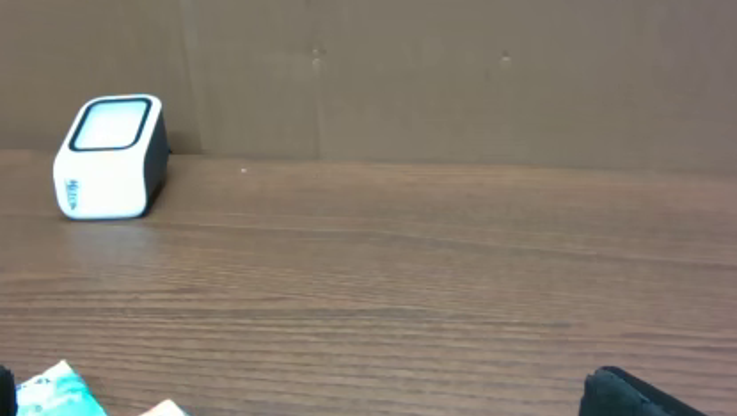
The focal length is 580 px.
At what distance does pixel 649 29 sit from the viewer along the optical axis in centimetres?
54.0

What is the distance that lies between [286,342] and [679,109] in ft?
1.424

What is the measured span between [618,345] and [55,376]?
13.36 inches

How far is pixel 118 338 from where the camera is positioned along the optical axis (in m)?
0.387

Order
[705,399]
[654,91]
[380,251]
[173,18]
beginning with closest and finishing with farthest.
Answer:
[705,399]
[380,251]
[654,91]
[173,18]

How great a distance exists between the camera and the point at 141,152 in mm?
524

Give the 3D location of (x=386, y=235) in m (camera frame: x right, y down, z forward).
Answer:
(0.013, 0.023, 0.503)

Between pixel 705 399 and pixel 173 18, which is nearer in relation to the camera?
pixel 705 399

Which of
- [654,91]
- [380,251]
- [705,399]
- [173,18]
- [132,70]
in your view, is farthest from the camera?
[132,70]

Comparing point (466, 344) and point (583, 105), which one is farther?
point (583, 105)

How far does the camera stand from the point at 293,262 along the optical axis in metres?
0.468

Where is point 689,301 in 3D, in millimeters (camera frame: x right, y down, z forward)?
(216, 63, 417)

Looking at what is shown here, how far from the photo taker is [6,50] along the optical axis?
67.2cm

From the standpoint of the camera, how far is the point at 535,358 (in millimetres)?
370

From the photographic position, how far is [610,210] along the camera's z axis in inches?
21.00

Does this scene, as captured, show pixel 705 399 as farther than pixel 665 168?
No

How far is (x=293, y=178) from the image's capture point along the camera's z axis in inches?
23.95

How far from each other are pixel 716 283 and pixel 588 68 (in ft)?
0.754

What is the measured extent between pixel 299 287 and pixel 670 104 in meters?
0.394

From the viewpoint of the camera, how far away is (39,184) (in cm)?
61.7

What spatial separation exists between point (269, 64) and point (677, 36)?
39.2cm

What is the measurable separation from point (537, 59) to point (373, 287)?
289 millimetres

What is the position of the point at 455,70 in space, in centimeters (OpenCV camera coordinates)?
(8.6, -13.9, 58.7)
